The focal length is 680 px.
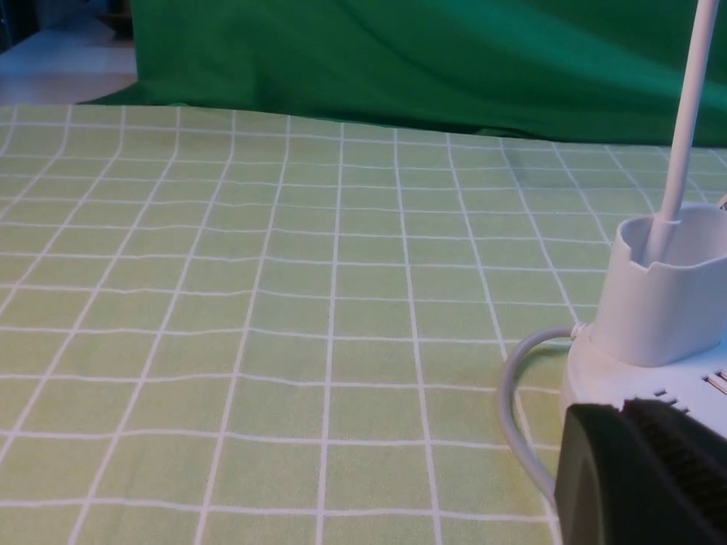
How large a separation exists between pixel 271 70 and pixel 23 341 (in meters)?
0.341

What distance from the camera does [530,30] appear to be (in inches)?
23.17

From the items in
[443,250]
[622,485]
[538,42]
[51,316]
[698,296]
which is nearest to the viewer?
[622,485]

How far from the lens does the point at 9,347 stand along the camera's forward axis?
1.242 feet

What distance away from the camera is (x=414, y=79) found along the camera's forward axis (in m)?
0.620

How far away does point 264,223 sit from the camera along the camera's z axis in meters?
0.504

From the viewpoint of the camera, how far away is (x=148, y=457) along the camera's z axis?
0.314 metres

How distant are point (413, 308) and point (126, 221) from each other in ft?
0.754

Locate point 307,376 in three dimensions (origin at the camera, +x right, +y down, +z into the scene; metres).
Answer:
(-0.030, 0.055, 0.362)

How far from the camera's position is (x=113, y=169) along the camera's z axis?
1.884ft

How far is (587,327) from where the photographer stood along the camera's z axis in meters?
0.352

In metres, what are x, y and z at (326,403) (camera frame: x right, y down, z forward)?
(-0.019, 0.066, 0.345)

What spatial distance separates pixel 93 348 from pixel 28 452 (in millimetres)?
76

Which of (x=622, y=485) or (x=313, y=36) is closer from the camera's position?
(x=622, y=485)

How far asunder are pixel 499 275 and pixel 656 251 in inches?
5.10

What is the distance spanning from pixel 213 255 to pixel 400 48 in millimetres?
266

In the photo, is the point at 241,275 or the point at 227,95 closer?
the point at 241,275

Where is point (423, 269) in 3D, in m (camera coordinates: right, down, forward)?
(0.040, -0.002, 0.453)

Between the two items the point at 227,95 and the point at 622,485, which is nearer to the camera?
the point at 622,485

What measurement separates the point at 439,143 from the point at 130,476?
430mm

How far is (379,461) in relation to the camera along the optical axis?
31.4 centimetres

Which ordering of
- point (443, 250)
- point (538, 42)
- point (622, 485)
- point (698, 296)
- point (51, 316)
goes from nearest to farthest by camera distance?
1. point (622, 485)
2. point (698, 296)
3. point (51, 316)
4. point (443, 250)
5. point (538, 42)

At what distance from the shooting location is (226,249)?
47.2cm
